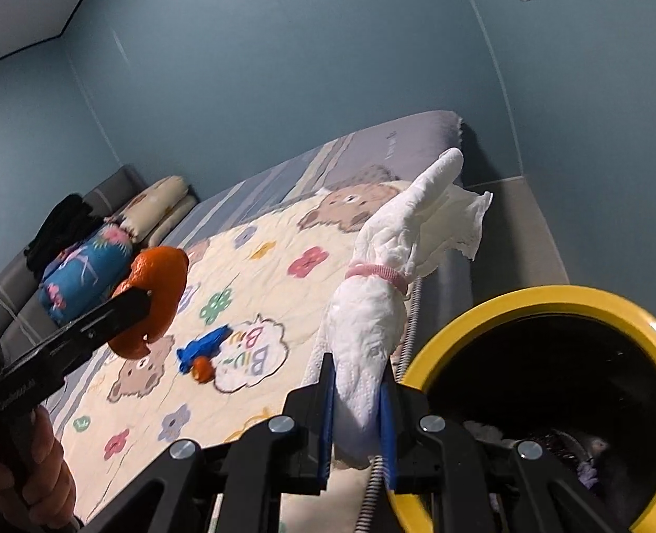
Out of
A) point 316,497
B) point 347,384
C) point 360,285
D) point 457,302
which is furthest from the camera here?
point 457,302

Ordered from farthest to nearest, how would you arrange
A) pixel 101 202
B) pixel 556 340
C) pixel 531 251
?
pixel 101 202
pixel 531 251
pixel 556 340

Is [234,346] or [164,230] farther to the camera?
[164,230]

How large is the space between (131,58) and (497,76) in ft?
7.560

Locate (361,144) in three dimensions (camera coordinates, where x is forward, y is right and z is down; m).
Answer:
(1.300, 0.135, -0.519)

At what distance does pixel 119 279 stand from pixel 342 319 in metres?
1.886

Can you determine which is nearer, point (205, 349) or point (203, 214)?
point (205, 349)

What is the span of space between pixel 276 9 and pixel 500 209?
1.517 m

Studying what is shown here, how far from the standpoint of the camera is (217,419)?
1.278ft

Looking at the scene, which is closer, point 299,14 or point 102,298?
point 299,14

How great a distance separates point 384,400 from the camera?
0.294 ft

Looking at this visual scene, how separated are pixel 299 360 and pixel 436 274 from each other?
0.813 feet

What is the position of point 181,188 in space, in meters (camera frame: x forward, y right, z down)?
(2.077, -1.042, -0.557)

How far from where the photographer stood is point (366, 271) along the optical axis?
0.124 m

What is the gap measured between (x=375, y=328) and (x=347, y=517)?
0.714 feet

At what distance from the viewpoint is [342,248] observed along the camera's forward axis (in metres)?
0.556

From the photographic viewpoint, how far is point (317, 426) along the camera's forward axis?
0.255 feet

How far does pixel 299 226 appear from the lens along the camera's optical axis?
71.3 cm

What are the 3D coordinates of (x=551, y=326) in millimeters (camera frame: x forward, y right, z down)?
(259, 220, 58)

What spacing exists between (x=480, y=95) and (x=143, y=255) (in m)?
1.597

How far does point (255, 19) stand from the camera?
4.332 feet

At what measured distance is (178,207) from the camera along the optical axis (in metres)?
2.035

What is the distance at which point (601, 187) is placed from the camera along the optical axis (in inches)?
17.06
